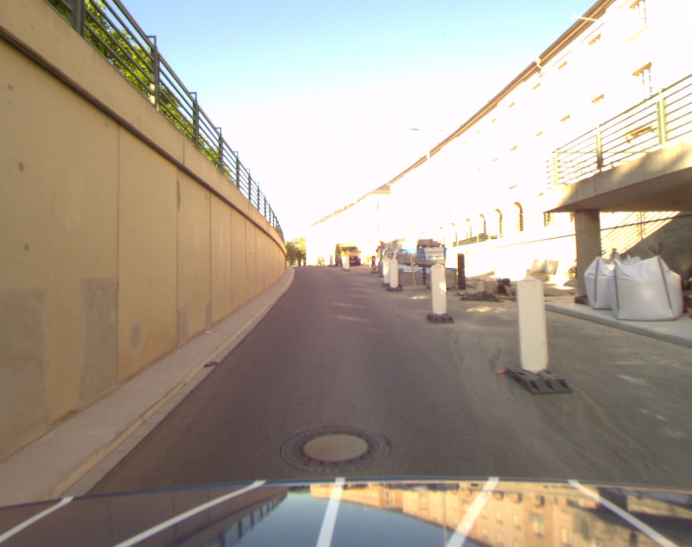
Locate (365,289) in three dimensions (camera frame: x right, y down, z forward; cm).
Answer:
(80, 67, 1991)

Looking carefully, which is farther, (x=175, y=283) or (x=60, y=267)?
(x=175, y=283)

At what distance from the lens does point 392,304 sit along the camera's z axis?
14231 mm

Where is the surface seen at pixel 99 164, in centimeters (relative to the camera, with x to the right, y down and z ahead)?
(-260, -115, 469)

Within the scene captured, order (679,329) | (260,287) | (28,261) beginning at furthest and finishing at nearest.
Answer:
(260,287) → (679,329) → (28,261)

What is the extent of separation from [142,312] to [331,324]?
5275 millimetres

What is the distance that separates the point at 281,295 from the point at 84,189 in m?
12.8

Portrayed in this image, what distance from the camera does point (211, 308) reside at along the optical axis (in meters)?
9.05

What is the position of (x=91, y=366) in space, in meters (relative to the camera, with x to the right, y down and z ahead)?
(-2.55, 0.92, 4.55)

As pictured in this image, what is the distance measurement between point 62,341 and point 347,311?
30.2 ft

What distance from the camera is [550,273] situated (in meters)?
22.5

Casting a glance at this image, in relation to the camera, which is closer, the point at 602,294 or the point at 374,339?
the point at 374,339

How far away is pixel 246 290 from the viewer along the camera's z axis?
42.1ft

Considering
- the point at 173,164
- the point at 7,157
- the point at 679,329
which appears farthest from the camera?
the point at 679,329

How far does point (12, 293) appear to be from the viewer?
3416 mm

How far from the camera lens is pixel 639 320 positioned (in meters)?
8.48

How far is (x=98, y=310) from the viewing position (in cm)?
467

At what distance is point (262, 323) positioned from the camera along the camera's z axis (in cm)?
1076

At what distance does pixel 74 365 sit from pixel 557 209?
11.7 metres

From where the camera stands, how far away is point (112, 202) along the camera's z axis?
497 cm

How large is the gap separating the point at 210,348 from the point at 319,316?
4281mm

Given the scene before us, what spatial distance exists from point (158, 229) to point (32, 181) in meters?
2.70
